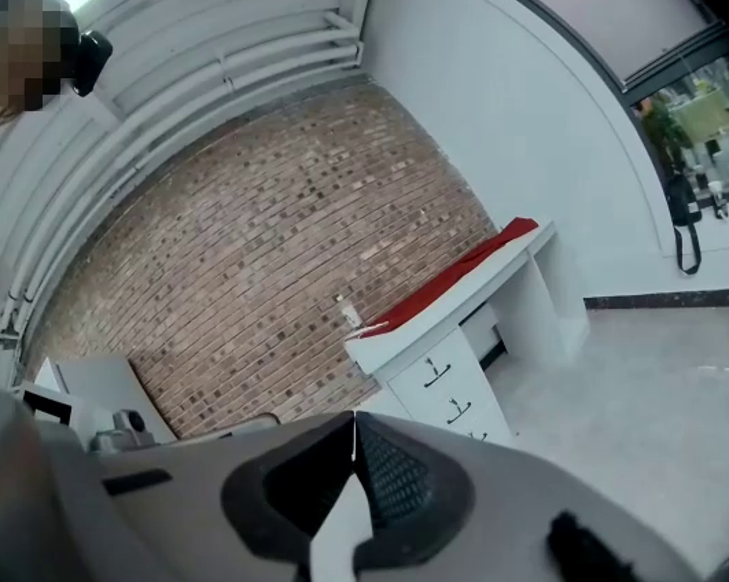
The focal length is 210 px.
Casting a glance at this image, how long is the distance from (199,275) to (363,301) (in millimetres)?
1008

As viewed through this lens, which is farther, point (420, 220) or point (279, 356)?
point (420, 220)

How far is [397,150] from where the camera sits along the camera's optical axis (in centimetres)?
139.9

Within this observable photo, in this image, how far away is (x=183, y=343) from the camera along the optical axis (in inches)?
38.02

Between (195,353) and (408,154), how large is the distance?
197.5cm

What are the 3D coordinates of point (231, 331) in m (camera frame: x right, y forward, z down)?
(-0.767, 1.043, 0.223)

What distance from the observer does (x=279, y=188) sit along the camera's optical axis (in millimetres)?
1197

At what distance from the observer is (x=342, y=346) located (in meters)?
1.161

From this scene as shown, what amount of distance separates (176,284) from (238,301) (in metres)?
0.445

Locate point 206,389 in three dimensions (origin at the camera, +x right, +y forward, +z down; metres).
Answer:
(-0.950, 0.963, 0.575)

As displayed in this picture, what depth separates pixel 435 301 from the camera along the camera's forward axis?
0.777 m

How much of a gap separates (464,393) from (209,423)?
1.431 meters

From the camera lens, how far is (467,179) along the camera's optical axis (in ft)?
4.795

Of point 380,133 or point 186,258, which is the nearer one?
point 186,258

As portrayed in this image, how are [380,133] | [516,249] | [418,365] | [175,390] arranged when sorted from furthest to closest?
1. [380,133]
2. [175,390]
3. [516,249]
4. [418,365]

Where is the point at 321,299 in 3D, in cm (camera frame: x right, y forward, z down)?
(-24.4, 117.0, 5.0)

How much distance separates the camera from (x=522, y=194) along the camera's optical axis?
1150mm

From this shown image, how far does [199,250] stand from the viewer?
1.052m

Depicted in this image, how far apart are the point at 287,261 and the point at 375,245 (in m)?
0.538

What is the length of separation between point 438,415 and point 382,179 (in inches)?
55.06

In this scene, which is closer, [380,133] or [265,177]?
[265,177]

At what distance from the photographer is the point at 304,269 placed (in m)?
1.170

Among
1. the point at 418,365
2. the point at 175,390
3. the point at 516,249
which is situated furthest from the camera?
the point at 175,390
